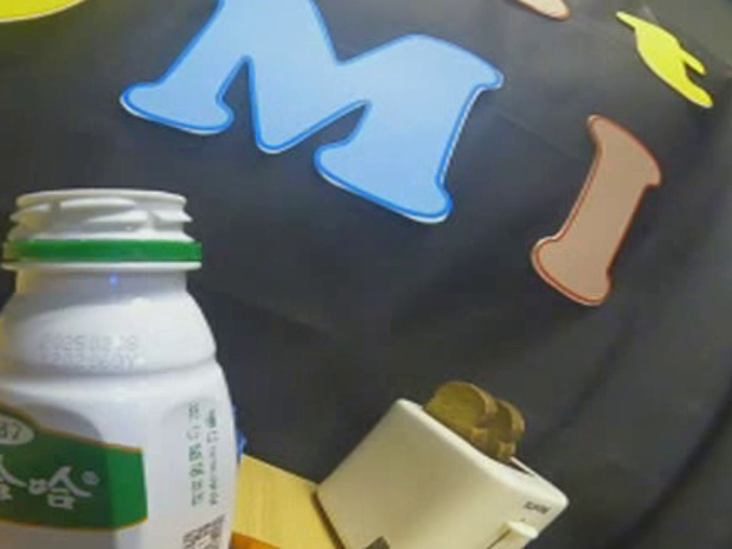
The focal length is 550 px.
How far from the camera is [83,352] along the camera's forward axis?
0.286ft

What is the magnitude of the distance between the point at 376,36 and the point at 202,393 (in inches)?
24.49

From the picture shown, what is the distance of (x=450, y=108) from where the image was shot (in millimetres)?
629

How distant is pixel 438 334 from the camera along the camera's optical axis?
2.024 feet

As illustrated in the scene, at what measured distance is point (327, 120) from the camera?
59.8cm

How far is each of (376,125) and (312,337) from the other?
273mm

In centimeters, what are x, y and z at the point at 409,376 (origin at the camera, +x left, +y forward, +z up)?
(-5.1, 61.0, -12.0)

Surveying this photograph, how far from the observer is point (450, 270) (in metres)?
0.62

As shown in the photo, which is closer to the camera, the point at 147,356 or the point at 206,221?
the point at 147,356

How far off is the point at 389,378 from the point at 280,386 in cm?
12.2

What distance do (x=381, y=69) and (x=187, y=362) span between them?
0.59 m

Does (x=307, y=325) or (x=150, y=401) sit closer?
(x=150, y=401)

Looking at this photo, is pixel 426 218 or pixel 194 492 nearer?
pixel 194 492

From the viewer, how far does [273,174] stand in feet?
1.92

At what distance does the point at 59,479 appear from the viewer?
8.2cm

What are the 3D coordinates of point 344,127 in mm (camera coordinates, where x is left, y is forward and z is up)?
(10, 602, 180)

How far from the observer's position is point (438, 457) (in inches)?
17.62
